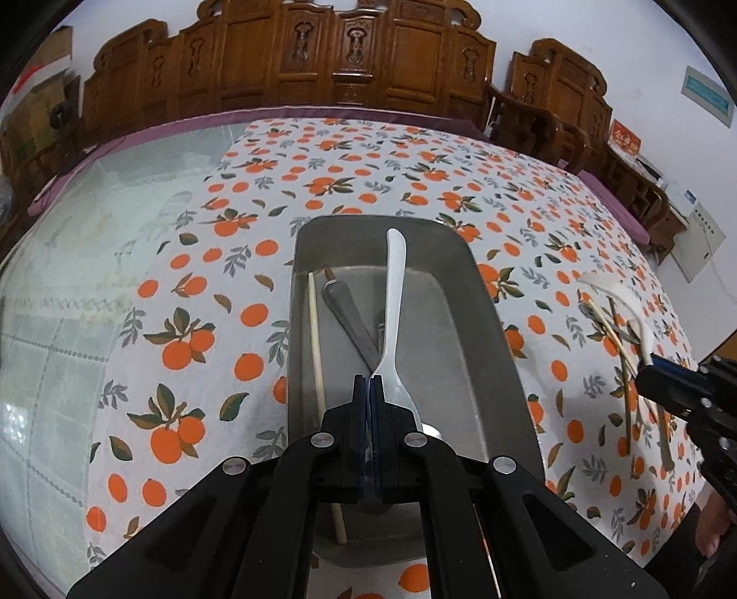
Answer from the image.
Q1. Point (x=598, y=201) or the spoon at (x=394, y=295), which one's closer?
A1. The spoon at (x=394, y=295) is closer.

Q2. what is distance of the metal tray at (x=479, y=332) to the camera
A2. Estimated at 18 cm.

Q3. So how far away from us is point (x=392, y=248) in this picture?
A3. About 17 cm.

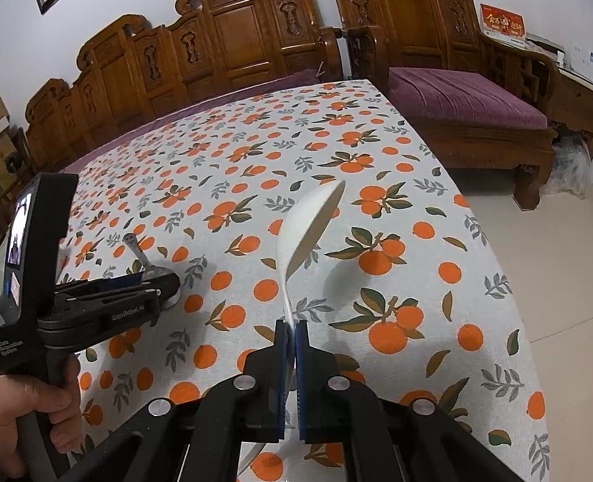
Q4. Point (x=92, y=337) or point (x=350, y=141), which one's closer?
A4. Point (x=92, y=337) is closer.

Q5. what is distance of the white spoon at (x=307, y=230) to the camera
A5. Estimated at 13 cm.

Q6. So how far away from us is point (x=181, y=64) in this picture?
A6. About 103 cm.

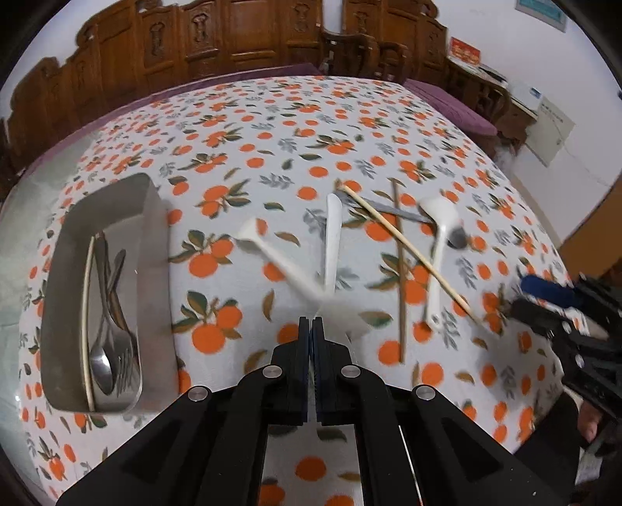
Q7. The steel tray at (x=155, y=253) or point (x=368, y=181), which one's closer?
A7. The steel tray at (x=155, y=253) is closer.

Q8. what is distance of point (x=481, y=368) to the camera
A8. Estimated at 16 cm.

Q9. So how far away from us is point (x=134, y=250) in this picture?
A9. About 19 cm.

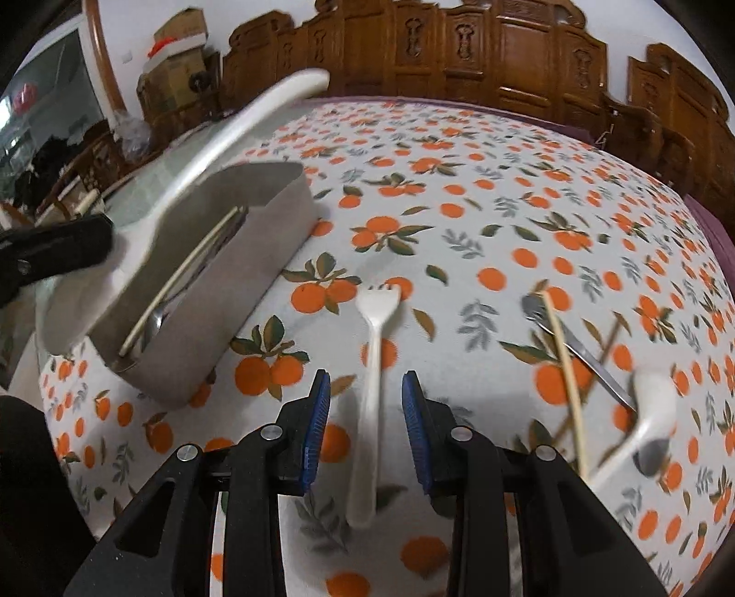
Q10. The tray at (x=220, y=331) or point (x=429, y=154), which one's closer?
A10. The tray at (x=220, y=331) is closer.

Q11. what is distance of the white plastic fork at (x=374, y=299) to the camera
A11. Estimated at 18 cm.

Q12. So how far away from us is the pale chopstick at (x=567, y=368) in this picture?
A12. About 13 cm.

